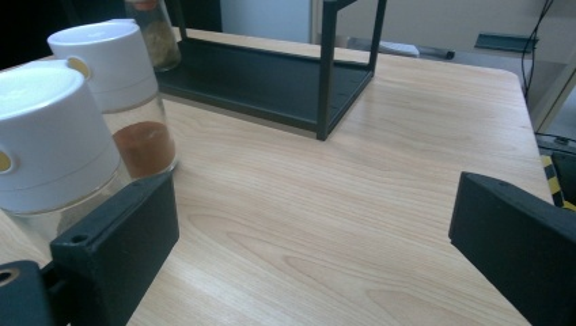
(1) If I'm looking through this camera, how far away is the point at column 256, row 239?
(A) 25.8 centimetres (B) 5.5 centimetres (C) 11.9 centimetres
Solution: A
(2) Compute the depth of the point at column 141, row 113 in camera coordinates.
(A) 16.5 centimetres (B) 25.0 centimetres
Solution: B
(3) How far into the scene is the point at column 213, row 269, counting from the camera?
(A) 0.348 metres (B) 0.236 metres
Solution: B
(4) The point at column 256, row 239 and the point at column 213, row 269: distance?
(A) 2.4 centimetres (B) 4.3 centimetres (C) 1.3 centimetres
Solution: B
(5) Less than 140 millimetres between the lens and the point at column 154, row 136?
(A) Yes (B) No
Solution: B
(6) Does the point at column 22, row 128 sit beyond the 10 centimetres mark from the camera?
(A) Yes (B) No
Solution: A
